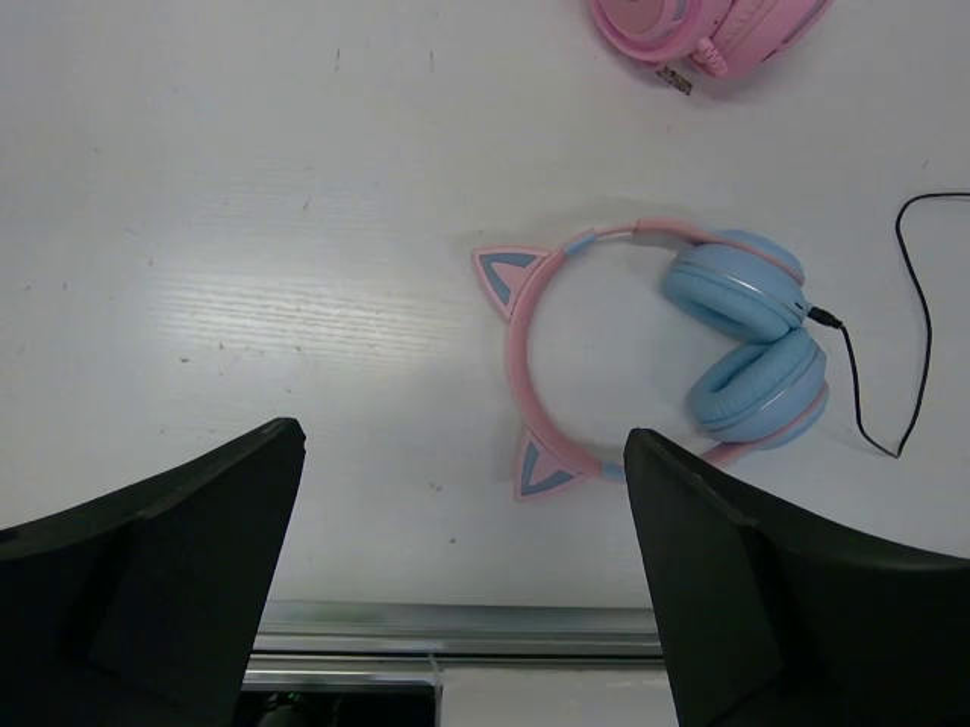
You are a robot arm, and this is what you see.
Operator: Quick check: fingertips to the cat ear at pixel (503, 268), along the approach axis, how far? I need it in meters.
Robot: 0.220 m
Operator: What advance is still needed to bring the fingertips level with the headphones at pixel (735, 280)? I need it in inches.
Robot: 7.4 in
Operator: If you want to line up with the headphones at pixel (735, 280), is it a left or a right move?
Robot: right
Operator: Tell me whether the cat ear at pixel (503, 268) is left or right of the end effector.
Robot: right
